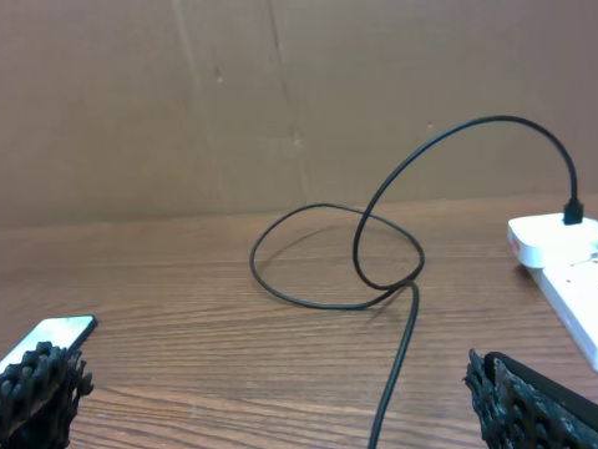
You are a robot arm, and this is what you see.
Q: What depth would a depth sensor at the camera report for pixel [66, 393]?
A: 86 millimeters.
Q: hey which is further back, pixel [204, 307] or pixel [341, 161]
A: Pixel [341, 161].
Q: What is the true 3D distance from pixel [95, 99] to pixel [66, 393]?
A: 701 millimeters.
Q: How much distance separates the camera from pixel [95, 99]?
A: 670 millimeters.
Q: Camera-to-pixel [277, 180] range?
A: 650 millimeters.
